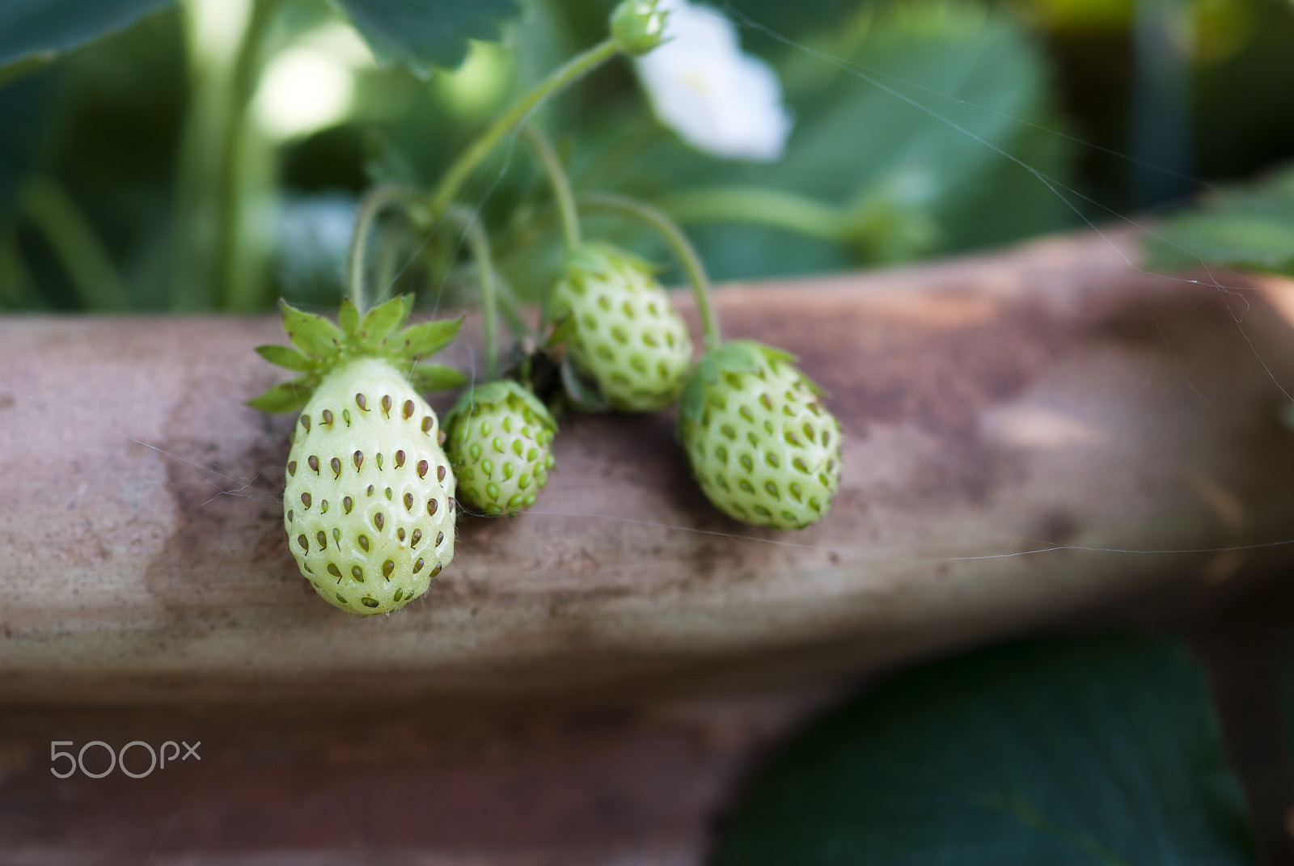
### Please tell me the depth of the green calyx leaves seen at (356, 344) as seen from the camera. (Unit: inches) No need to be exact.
4 inches.

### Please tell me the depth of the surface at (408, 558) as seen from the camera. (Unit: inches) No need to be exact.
4 inches.

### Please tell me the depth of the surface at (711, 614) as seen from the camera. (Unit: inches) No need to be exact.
5 inches.

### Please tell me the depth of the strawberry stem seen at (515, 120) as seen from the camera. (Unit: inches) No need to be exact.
5 inches.

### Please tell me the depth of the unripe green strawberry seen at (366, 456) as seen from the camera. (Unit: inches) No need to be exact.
4 inches.

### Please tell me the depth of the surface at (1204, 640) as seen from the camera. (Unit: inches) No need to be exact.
7 inches.

